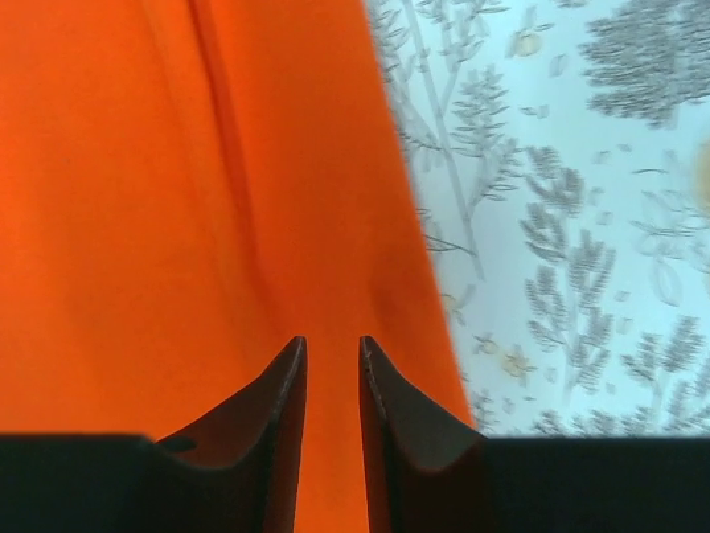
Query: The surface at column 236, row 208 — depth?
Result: Approximately 217 mm.
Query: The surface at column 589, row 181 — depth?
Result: Approximately 214 mm.
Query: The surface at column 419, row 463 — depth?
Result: Approximately 63 mm.
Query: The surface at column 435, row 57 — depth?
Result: Approximately 206 mm.
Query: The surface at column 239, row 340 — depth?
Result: Approximately 231 mm.
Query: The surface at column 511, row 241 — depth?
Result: Approximately 220 mm.
